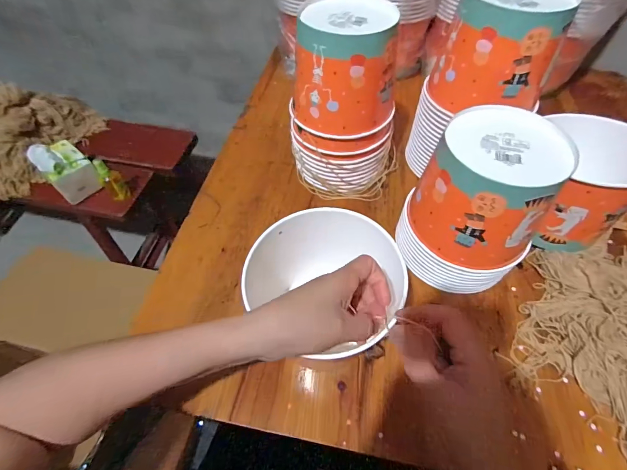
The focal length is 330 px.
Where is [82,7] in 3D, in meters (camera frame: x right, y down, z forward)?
(-0.679, -0.670, 0.949)

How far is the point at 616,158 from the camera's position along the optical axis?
430mm

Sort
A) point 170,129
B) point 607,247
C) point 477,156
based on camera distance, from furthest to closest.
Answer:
point 170,129, point 607,247, point 477,156

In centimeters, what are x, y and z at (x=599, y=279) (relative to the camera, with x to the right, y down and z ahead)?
(36.9, 5.7, 42.4)

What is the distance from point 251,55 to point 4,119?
67.6 cm

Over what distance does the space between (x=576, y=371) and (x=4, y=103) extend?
131.2 cm

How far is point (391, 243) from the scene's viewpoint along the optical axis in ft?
1.160

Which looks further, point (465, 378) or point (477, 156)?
point (465, 378)

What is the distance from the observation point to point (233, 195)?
584mm

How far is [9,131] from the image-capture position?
33.94 inches

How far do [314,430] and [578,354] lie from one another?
32.6 centimetres

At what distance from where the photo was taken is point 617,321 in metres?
0.393

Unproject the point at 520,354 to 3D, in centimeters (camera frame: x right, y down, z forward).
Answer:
(25.7, 14.7, 41.0)

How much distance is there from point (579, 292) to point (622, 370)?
0.306 ft

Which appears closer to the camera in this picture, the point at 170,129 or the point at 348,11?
the point at 348,11

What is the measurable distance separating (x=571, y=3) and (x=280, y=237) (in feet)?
1.413

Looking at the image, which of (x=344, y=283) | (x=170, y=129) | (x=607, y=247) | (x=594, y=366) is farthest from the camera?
(x=170, y=129)

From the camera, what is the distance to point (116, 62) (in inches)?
43.20

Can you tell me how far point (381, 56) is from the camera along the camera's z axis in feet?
1.370

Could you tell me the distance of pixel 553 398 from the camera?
384 mm

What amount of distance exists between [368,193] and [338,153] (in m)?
0.103

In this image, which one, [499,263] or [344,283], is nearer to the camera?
[344,283]

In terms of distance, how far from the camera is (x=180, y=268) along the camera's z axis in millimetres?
500
